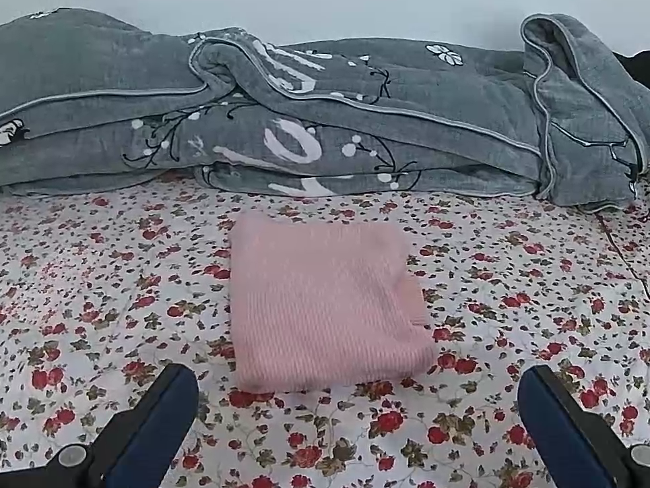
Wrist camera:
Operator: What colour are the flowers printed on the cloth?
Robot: Mostly red
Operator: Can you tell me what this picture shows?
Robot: A folded pink knit item lies on a floral-patterned cloth between two dark gripper fingers, with a bunched-up grey blanket behind it.
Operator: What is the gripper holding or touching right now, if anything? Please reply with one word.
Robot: Nothing
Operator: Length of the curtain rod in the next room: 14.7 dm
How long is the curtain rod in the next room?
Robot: The curtain rod in the next room is 14.7 dm long.
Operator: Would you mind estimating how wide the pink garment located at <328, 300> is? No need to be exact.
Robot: 20cm
